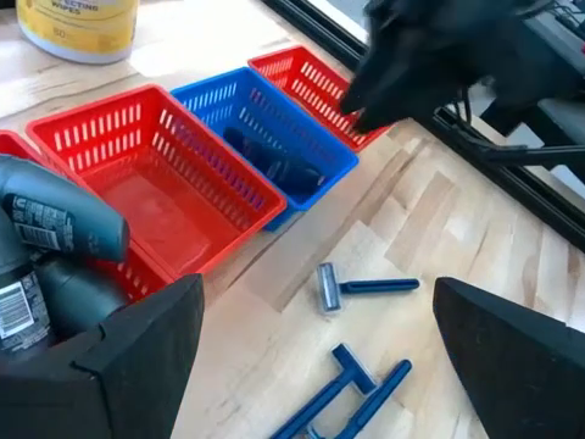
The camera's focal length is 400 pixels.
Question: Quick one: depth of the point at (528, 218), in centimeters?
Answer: 57.8

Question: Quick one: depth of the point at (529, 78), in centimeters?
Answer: 22.4

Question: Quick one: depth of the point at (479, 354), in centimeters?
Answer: 8.7

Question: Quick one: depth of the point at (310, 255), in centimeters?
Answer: 36.4

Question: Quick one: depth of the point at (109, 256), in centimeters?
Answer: 20.5

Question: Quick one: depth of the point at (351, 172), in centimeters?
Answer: 47.2

